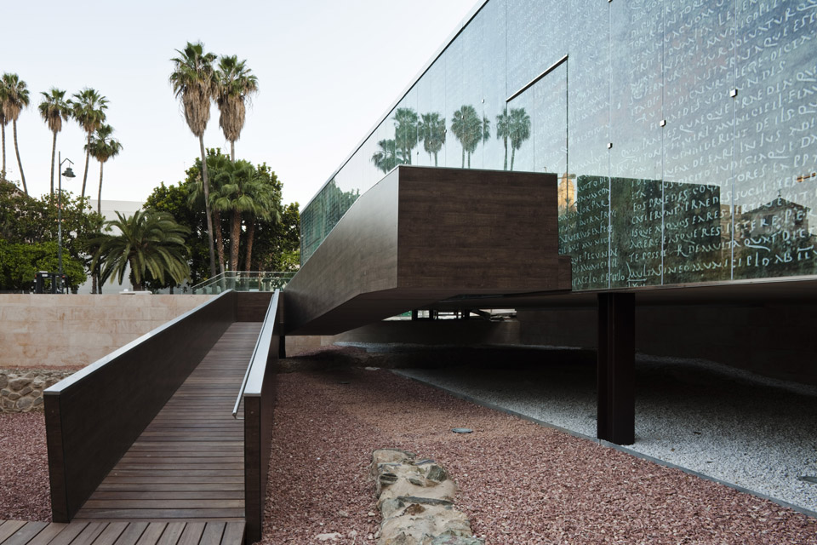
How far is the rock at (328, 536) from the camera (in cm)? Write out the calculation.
Opposite edges: (314, 537), (342, 536)
Real size ≈ 20.9 cm
Size in the image = sqrt((342 - 314)^2 + (537 - 536)^2) = 28 px
Focal length ≈ 560 px
Depth = focal length * real size / size in the image = 560 * 20.9 / 28 = 418.0 cm
